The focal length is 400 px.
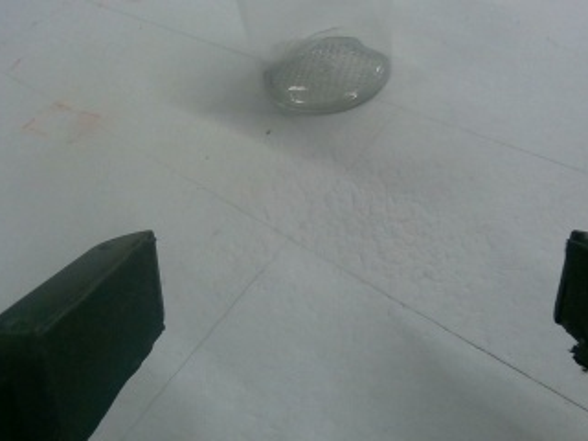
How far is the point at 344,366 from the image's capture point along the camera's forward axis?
5.48 inches

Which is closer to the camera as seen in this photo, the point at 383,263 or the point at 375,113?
the point at 383,263

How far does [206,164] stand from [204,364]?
0.100 metres

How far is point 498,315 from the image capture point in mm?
138

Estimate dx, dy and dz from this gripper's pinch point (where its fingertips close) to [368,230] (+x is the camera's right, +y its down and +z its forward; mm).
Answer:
(15, -2, 56)

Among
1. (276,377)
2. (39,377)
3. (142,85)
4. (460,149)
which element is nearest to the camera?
(39,377)

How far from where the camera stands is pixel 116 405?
0.147 metres

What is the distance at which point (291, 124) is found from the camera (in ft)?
0.696

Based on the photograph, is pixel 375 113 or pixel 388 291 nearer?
pixel 388 291

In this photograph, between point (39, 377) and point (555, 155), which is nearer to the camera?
point (39, 377)

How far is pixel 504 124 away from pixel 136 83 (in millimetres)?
217

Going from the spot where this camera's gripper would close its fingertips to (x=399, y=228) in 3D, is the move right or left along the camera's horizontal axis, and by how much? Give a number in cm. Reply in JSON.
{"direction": "right", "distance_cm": 2.8}

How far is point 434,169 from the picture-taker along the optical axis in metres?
0.178

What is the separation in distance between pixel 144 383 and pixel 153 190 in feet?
0.306

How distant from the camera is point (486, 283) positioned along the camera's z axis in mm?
145

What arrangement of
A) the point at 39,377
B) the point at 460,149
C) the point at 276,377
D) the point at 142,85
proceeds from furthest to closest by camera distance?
the point at 142,85 > the point at 460,149 > the point at 276,377 > the point at 39,377

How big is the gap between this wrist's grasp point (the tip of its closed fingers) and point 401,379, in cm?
5.6

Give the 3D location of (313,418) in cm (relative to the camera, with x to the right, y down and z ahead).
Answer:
(0.7, 6.6, 13.2)

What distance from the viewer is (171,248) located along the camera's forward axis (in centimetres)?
18.1

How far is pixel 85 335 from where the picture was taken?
0.065m

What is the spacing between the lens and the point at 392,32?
24.2cm

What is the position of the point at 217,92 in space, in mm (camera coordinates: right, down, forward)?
(-45, -75, 239)

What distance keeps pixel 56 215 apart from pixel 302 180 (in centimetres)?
12.4

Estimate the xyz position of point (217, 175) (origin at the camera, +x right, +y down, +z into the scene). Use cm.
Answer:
(-3.7, -2.2, 20.1)

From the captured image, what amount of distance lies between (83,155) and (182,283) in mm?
110

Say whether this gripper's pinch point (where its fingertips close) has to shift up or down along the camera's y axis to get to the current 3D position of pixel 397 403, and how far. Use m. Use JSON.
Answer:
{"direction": "down", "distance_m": 0.054}

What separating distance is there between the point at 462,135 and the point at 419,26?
0.097 m
